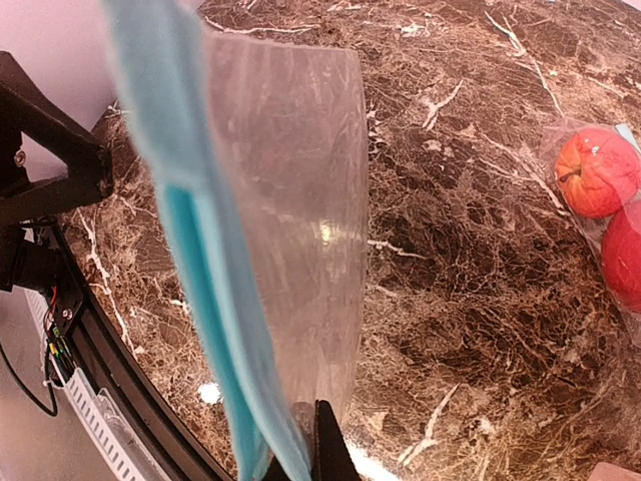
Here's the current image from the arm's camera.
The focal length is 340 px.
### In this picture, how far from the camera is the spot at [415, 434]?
Maybe 8.3in.

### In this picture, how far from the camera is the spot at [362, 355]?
Maybe 9.5in.

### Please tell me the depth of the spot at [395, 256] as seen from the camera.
It's roughly 10.1in from the lens.

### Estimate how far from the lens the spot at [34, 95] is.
Roughly 2.9in from the viewpoint.

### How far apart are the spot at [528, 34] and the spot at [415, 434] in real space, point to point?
15.7in or so.

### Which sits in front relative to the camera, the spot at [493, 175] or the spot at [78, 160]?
It looks like the spot at [78, 160] is nearer.

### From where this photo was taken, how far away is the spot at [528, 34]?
The spot at [528, 34] sits about 10.7in away.

